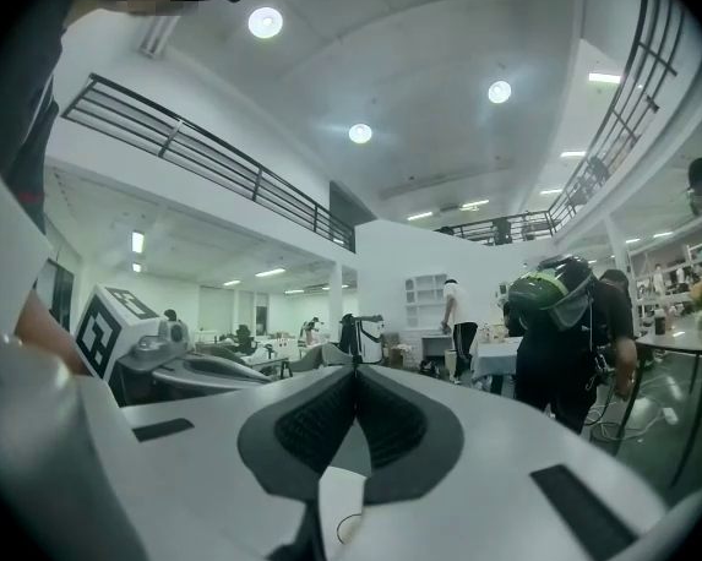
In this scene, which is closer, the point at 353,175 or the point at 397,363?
the point at 397,363

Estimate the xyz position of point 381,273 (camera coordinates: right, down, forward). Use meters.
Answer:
(0.958, -0.207, 5.718)

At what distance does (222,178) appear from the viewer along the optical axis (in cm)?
311.8

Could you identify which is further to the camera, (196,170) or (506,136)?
(506,136)

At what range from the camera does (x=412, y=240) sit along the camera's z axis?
17.791ft

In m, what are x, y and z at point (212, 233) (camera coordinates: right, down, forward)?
(-3.298, -1.076, 3.723)

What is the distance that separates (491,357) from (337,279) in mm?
4529

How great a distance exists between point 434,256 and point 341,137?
4923 mm

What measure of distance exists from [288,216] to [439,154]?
6511mm

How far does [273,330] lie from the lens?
918.6 cm

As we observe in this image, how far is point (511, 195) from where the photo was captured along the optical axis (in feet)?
25.595

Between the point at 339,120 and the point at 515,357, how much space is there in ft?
22.439

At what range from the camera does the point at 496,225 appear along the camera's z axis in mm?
6242

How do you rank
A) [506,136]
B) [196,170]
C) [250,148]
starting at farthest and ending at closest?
[506,136] > [250,148] > [196,170]

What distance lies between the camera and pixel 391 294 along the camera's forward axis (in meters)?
5.433

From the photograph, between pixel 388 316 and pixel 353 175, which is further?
pixel 353 175

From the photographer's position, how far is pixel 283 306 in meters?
9.587

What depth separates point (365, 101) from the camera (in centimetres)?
404.4

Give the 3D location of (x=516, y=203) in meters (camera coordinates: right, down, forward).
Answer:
(9.631, -4.319, 8.003)

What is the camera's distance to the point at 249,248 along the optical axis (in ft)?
15.163

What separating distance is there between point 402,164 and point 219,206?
6.744m

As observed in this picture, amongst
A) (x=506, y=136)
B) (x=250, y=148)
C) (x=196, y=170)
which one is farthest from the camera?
(x=506, y=136)

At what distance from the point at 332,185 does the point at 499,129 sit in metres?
7.047
